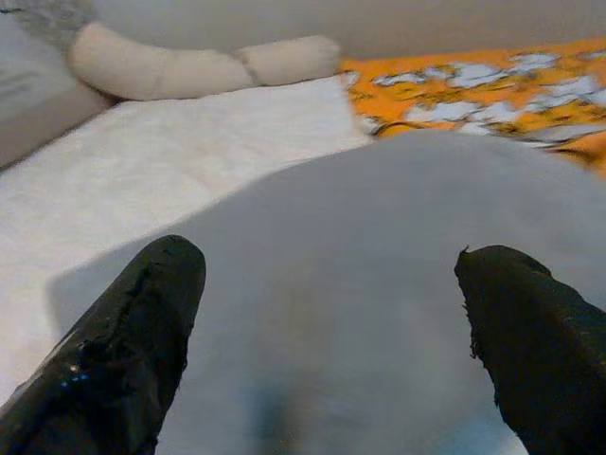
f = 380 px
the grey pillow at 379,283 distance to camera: 7 inches
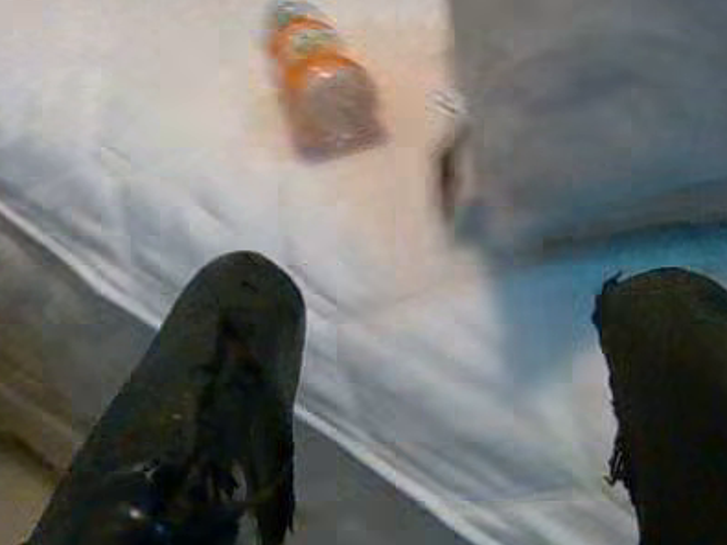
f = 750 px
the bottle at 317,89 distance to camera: 17 inches
